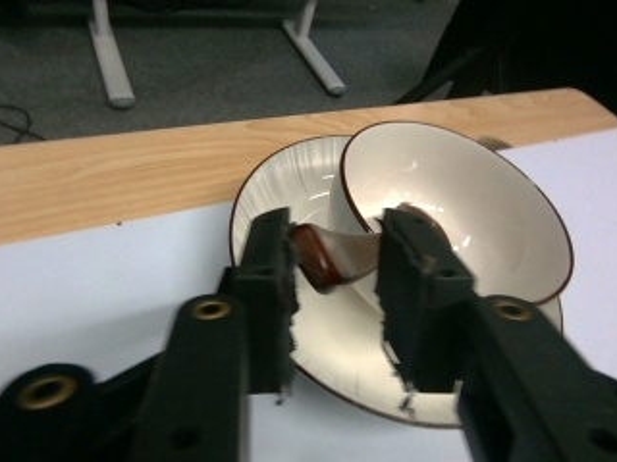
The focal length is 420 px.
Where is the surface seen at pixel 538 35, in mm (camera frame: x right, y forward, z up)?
(665, 1219, 566)

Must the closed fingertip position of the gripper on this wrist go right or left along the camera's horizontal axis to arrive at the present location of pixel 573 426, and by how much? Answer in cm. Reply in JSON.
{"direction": "right", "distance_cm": 2.4}

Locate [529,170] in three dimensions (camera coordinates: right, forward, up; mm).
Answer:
(190, 365, 52)

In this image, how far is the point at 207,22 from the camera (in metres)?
1.670

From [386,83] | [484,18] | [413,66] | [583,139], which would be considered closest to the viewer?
[583,139]

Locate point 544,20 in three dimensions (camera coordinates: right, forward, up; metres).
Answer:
(0.667, 1.193, 0.598)

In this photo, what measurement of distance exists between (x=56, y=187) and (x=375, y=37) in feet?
6.419

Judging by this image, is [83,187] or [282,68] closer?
[83,187]

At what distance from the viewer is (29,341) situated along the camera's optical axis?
0.177 metres

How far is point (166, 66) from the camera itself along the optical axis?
141.7cm

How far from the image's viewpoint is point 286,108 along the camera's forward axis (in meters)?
1.430

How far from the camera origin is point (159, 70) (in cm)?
139.2

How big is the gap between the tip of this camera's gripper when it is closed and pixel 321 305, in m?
0.108

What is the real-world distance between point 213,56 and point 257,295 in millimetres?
1621

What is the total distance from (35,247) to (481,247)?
23.0 cm

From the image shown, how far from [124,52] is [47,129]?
0.454m

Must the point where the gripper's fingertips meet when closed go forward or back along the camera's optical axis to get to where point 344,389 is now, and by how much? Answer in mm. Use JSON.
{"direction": "forward", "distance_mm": 58}

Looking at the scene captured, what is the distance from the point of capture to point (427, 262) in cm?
8.3

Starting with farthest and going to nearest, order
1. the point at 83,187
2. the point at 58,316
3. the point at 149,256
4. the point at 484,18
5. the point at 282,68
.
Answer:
the point at 282,68 > the point at 484,18 > the point at 83,187 > the point at 149,256 > the point at 58,316

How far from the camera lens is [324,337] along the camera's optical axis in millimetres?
205

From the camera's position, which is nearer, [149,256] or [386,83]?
[149,256]

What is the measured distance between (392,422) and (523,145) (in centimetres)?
34.7

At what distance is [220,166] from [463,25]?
130.7cm

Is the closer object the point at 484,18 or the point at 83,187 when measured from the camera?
the point at 83,187

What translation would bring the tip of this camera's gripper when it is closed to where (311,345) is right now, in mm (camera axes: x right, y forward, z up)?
(-5, 83, -46)

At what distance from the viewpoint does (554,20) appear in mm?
1167

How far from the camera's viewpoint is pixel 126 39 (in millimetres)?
1454
